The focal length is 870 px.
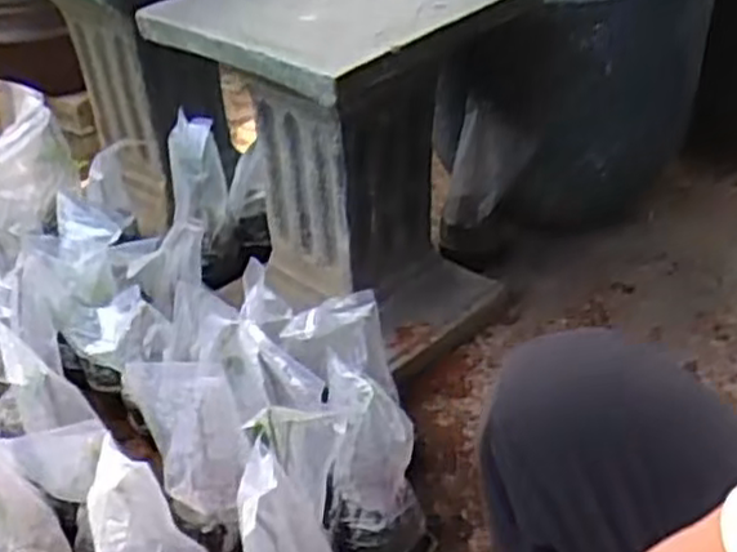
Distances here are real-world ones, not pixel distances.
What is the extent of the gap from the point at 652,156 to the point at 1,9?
1.12m

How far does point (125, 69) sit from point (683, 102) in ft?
2.69

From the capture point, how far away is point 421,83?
98.5 cm

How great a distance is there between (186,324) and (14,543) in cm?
30.1

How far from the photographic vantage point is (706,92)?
4.413 feet

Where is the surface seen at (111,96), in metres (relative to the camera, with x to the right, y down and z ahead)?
(-0.407, -0.285, 1.353)

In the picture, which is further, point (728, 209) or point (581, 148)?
point (728, 209)

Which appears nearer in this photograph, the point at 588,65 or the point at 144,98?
the point at 588,65

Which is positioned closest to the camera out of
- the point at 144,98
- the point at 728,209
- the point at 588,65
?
the point at 588,65

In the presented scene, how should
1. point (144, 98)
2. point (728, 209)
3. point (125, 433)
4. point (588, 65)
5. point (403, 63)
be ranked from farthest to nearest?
point (728, 209)
point (144, 98)
point (588, 65)
point (125, 433)
point (403, 63)

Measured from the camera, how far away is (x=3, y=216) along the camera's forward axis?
115.8 cm

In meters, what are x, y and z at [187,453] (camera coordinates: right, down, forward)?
(-0.173, 0.169, 0.825)

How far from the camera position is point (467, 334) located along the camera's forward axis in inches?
45.46

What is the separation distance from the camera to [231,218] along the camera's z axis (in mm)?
1237

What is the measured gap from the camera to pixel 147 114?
125.5 cm

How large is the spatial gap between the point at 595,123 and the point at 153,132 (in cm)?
64.4

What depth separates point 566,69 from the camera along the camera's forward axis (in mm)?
1139

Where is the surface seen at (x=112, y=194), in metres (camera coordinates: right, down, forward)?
(-0.363, -0.116, 1.217)

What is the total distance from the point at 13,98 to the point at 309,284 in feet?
2.12

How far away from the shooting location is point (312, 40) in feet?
2.78

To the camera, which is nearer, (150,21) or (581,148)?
(150,21)

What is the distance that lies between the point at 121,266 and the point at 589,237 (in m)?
0.73

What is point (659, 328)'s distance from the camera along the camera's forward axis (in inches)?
47.29
